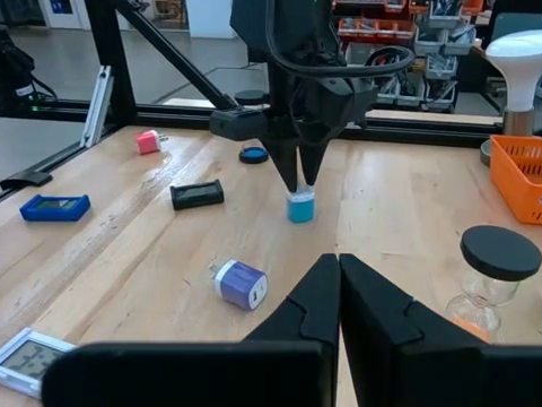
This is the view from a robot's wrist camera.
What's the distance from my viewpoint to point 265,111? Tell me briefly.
I'd estimate 14.1 in.
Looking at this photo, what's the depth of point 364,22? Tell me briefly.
I'd estimate 85.7 in.
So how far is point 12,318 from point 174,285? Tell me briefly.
Straight line: 5.3 in.
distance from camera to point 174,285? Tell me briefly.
Roughly 14.0 in.
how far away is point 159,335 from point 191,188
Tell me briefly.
It comes to 8.8 in.
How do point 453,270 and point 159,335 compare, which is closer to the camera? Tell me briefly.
Point 159,335 is nearer the lens.
